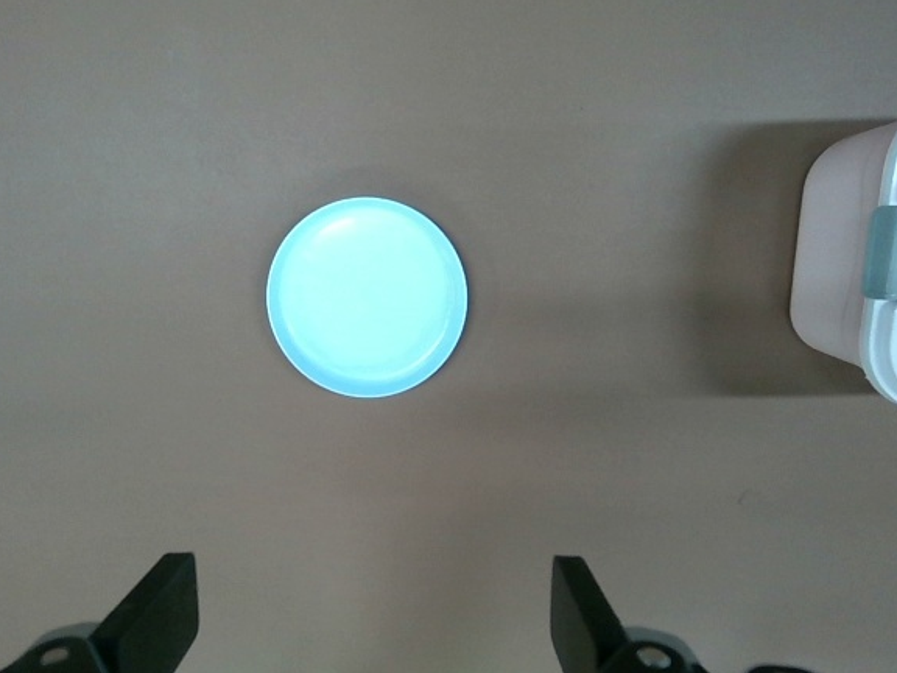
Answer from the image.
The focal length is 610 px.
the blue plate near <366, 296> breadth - 0.187 m
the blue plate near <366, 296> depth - 0.573 m
